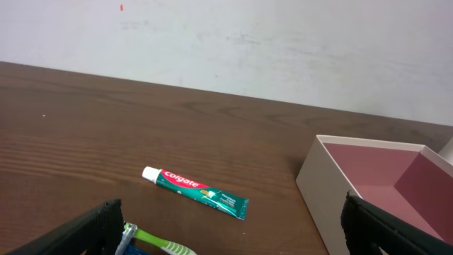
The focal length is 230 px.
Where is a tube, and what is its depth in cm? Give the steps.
Position in the image: (230, 204)
Edges: (142, 173), (246, 209)
Size in the image = √((246 − 142)² + (209 − 173)²) = 110 px
True size ≈ 14.6 cm
Depth = focal length × true size / size in the image = 230 × 14.6 / 110 = 30.5 cm
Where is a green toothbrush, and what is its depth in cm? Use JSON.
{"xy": [150, 239], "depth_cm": 24.1}
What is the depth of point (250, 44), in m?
0.547
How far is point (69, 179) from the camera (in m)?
0.297
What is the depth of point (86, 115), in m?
0.422
